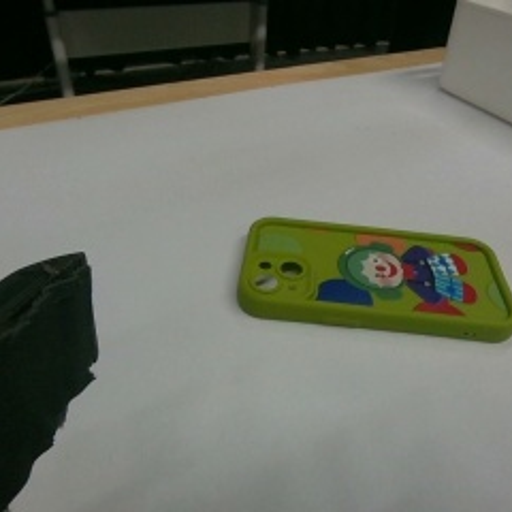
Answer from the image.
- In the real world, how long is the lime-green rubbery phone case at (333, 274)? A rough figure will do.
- 151 mm
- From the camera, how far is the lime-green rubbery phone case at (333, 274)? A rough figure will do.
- 258 mm
